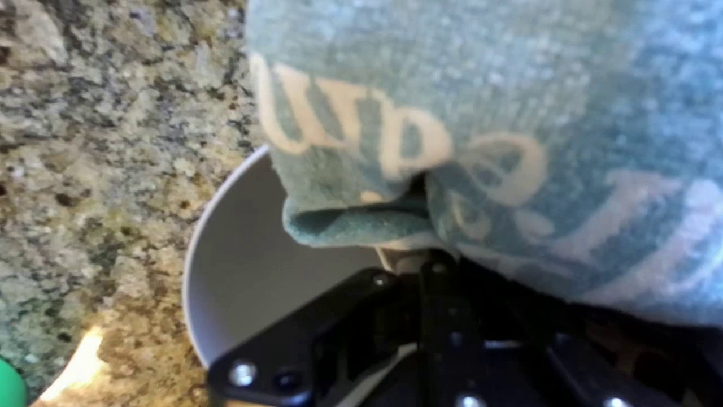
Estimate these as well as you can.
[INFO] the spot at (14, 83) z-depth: 0.174m
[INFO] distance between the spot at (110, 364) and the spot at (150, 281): 0.065m
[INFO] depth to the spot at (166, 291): 0.227m
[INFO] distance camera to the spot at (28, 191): 0.194m
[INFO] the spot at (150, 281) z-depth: 0.223m
